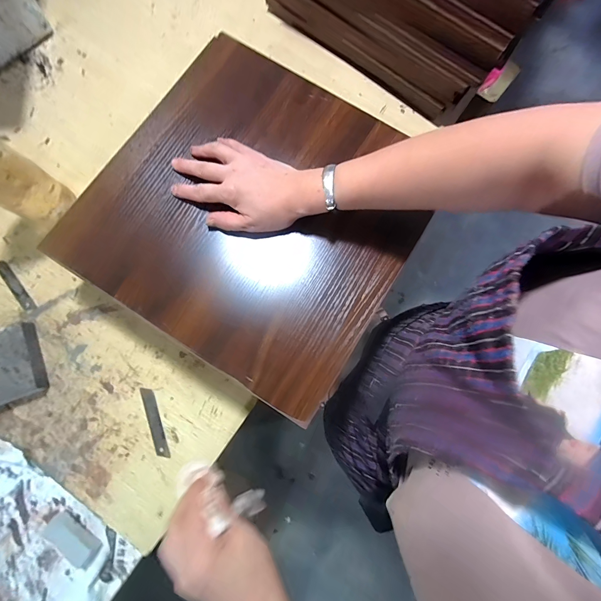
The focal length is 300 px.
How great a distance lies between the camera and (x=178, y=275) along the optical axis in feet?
1.17

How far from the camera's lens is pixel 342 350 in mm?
348

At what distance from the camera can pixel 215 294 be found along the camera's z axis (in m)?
0.35

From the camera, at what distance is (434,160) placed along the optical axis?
262 millimetres

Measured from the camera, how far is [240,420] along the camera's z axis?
1.405 ft

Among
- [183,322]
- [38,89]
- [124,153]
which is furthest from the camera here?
[38,89]

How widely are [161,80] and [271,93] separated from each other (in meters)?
0.27

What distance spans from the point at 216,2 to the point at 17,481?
84.4cm

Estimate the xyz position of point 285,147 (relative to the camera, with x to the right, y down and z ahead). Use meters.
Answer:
(-0.020, -0.205, 0.407)

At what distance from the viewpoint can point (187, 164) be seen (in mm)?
363

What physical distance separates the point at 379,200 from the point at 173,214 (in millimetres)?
243

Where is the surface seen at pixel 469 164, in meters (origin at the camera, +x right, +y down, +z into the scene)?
(0.139, -0.112, 0.250)

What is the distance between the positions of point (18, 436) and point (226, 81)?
558 millimetres

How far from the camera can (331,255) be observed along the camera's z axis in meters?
0.37

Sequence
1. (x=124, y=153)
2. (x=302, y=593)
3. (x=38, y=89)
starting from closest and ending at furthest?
(x=124, y=153) < (x=38, y=89) < (x=302, y=593)

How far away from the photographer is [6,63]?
0.52m

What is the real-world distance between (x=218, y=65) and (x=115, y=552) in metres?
0.67

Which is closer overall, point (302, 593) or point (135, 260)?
point (135, 260)

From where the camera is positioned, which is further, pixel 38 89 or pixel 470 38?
pixel 38 89

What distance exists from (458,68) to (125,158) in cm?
47.8

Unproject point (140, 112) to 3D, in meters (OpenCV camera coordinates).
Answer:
(-0.274, -0.321, 0.520)

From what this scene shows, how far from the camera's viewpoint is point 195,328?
1.130 feet

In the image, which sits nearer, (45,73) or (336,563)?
(45,73)
